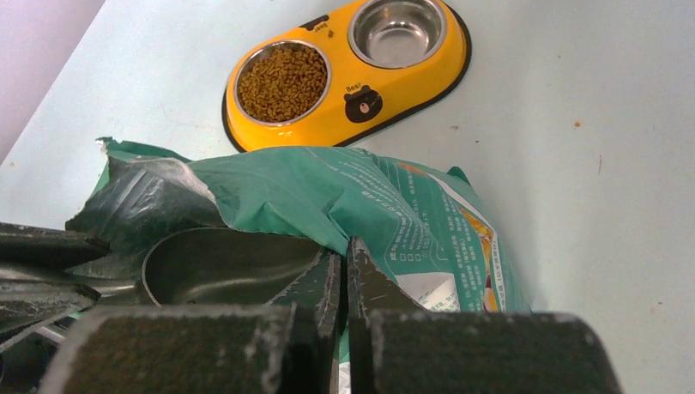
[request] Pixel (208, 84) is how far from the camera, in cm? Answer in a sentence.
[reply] The distance from the camera to pixel (208, 84) is 58.6 centimetres.
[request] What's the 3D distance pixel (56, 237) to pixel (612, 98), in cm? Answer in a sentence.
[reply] In the real scene, pixel (56, 237) and pixel (612, 98) are separated by 58.5 centimetres, point to point.
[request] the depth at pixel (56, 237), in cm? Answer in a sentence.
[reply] From the lens, pixel (56, 237) is about 16.3 centimetres away.
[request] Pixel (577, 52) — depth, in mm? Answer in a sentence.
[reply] The distance between the lens and pixel (577, 52) is 502 millimetres.
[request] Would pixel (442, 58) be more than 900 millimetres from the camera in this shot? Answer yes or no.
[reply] No
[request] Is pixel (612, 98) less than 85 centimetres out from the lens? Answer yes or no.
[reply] Yes
